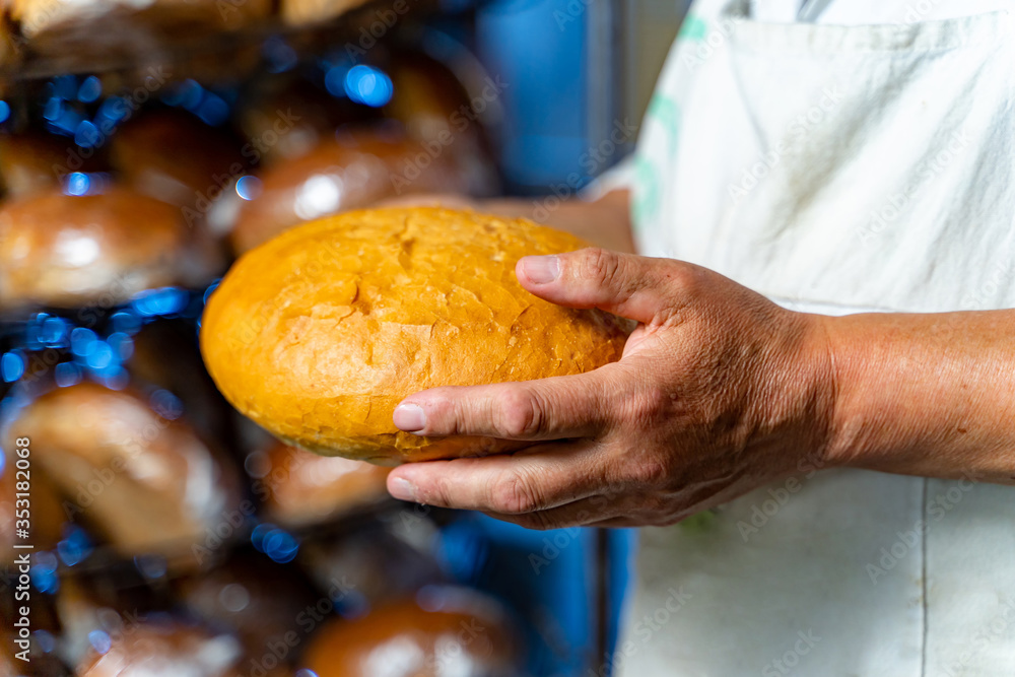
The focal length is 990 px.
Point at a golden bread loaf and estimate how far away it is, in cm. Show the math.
Position in the image: (390, 326)
Endpoints: (201, 350), (624, 323)
Apparent size = √((624 − 201)² + (350 − 323)²) = 424 px
Actual size ≈ 18.5 cm
Depth = focal length × actual size / apparent size = 990 × 18.5 / 424 = 43.2 cm
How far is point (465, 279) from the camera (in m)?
0.433
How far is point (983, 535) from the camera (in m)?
0.472
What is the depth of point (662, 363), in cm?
39.7
